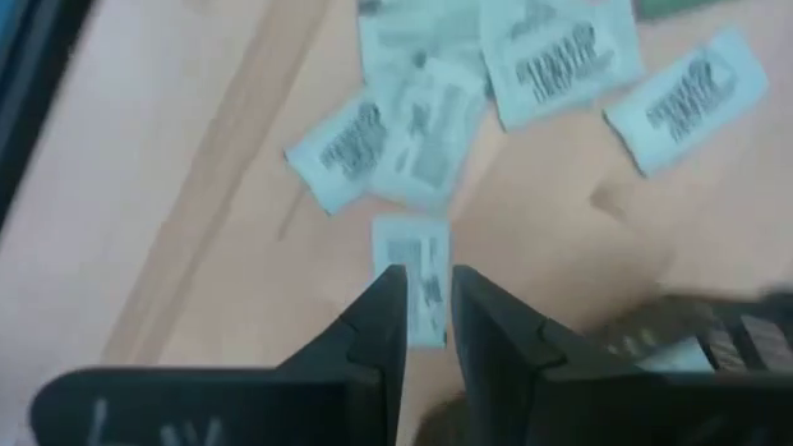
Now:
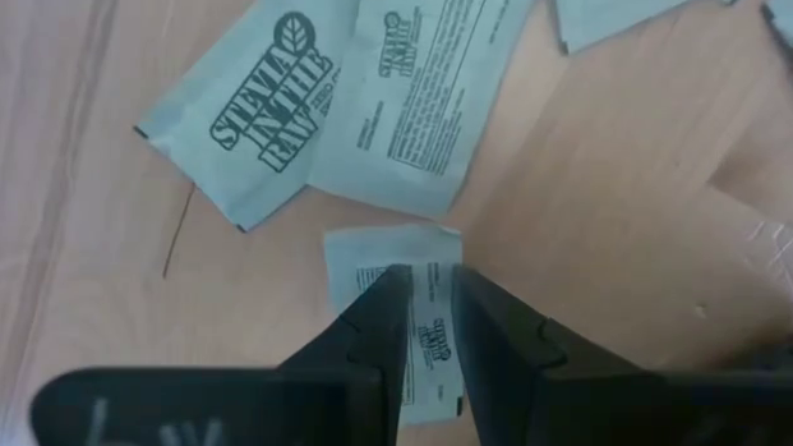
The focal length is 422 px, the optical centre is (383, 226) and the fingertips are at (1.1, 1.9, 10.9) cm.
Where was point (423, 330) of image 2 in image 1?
[424, 281]
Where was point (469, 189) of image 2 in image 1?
[454, 198]
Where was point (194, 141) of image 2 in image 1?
[311, 163]
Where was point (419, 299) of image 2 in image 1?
[424, 259]
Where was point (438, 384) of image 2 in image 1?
[432, 317]
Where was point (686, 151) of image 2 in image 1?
[573, 183]
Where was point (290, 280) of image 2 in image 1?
[350, 245]
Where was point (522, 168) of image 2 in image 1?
[483, 186]
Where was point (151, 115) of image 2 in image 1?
[292, 150]
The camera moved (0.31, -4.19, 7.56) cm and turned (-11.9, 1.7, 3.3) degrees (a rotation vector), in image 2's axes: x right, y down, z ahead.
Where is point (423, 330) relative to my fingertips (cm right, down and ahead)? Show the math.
In image 1: (424, 281)
Lens distortion: small
Corrected for the turn = (424, 281) rotated by (11.9, -1.7, -3.3) degrees = (412, 191)
Disparity in y = 191 - 330 = -139 px
Pixels from centre = 191 - 226 = -35 px
Depth = (focal length * move down - pixels from centre * move ahead) / disparity = (422 * (-4.19) - (-35) * 7.56) / (-139) = (-1768.18 - (-264.6)) / (-139) = -1503.58 / (-139) = 10.8 cm
Right of the camera = (x - centre x) * depth / focal length = (423 - 383) * 10.8 / 422 = 1.0 cm
Down from the camera = (y - centre y) * depth / focal length = (330 - 226) * 10.8 / 422 = 2.7 cm
Offset = (right, down, depth) - fingertips = (1.0, 2.7, 10.8) - (1.1, 1.9, 10.9) = (-0.1, 0.8, -0.1) cm
If I closed now, would that point be between the fingertips? yes
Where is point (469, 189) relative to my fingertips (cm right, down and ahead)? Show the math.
In image 1: (454, 198)
Lens distortion: small
Corrected for the turn = (454, 198) rotated by (11.9, -1.7, -3.3) degrees = (439, 104)
Disparity in y = 104 - 189 = -85 px
Pixels from centre = 104 - 226 = -122 px
Depth = (focal length * move down - pixels from centre * move ahead) / disparity = (422 * (-4.19) - (-122) * 7.56) / (-85) = (-1768.18 - (-922.32)) / (-85) = -845.86 / (-85) = 10.0 cm
Right of the camera = (x - centre x) * depth / focal length = (469 - 383) * 10.0 / 422 = 2.0 cm
Down from the camera = (y - centre y) * depth / focal length = (189 - 226) * 10.0 / 422 = -0.9 cm
Offset = (right, down, depth) - fingertips = (2.0, -0.9, 10.0) - (1.1, 1.9, 10.9) = (0.9, -2.8, -0.9) cm
If I closed now, would that point be between the fingertips? no
